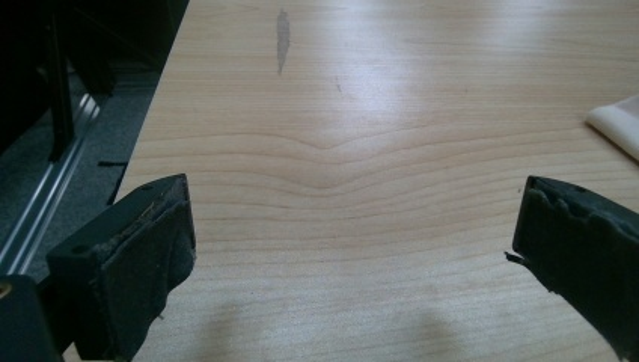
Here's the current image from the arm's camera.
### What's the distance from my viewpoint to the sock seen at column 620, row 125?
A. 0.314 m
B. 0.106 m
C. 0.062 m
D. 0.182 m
D

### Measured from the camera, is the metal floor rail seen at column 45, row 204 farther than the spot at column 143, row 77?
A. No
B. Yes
A

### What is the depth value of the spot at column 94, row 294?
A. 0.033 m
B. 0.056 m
B

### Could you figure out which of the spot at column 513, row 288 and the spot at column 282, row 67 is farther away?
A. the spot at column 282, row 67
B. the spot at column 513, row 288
A

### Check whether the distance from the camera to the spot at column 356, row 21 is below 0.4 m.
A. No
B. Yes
B

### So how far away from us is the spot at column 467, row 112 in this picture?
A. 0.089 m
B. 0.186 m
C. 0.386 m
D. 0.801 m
B

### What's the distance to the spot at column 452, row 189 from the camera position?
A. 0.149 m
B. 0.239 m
A

